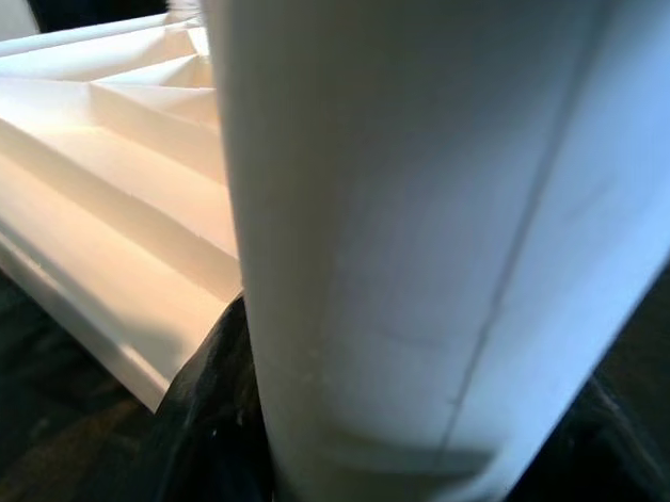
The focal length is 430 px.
Along the camera's viewing axis, the surface at x=16, y=425 is 15.3cm out.
The depth of the surface at x=42, y=366 is 17.4cm.
The surface at x=60, y=281 lies at roughly 18.7cm from the camera.
The camera sees the surface at x=262, y=370 at a depth of 5.8cm.
The distance from the camera to the surface at x=30, y=464 is 14.3cm.
For the surface at x=579, y=248 versus the surface at x=104, y=303, closer to the camera is the surface at x=579, y=248.
